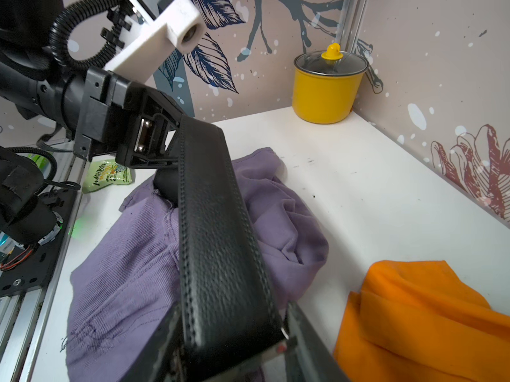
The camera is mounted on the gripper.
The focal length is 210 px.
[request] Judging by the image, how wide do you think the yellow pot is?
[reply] 15.7 cm or so.
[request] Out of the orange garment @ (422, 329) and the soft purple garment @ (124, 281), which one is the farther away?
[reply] The orange garment, I'd say.
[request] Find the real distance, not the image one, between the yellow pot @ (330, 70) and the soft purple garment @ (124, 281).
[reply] Best guess: 54.7 cm.
